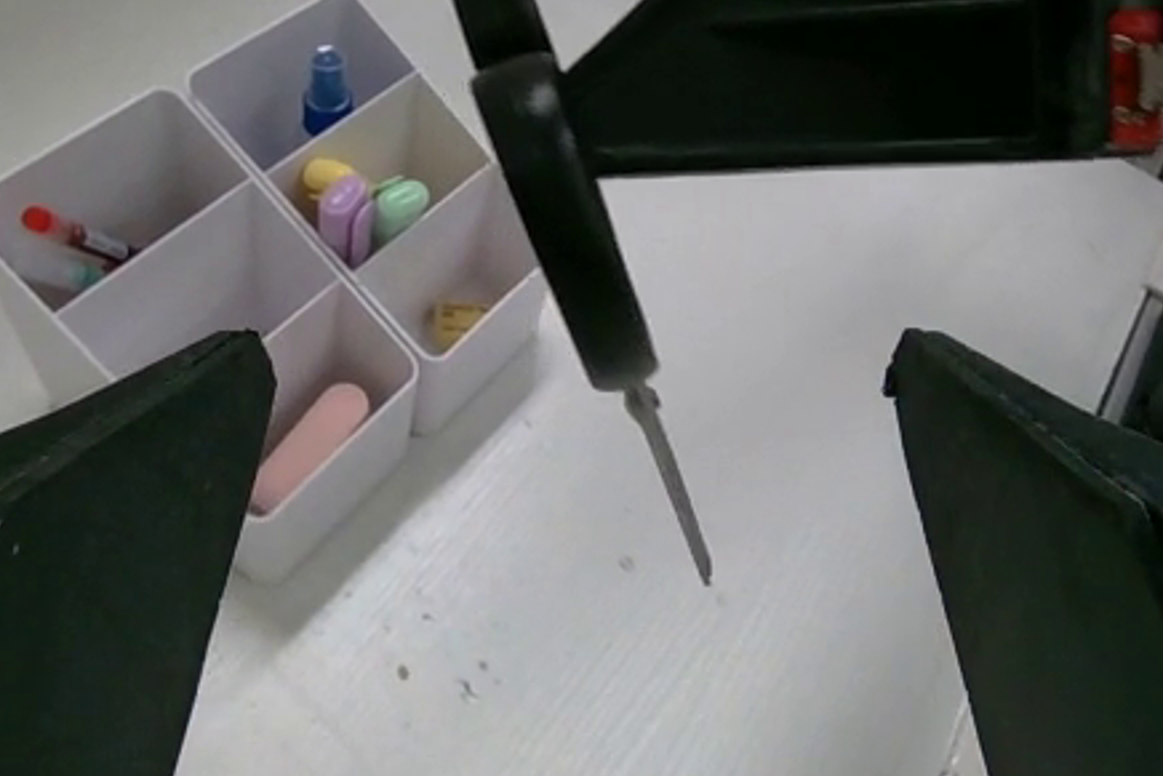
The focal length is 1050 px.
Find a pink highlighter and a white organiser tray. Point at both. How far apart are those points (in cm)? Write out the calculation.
Pink highlighter: at (342, 209), depth ~ 42.1 cm
White organiser tray: at (190, 182), depth ~ 45.2 cm
Gap in the image plane ~ 7.6 cm
Depth gap = 45.2 - 42.1 = 3.1 cm
Total distance = sqrt(gap in the image plane**2 + depth gap**2) = sqrt(7.6**2 + 3.1**2) = 8.2 cm
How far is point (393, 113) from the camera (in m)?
0.484
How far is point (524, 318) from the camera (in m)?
0.506
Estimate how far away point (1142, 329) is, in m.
0.631
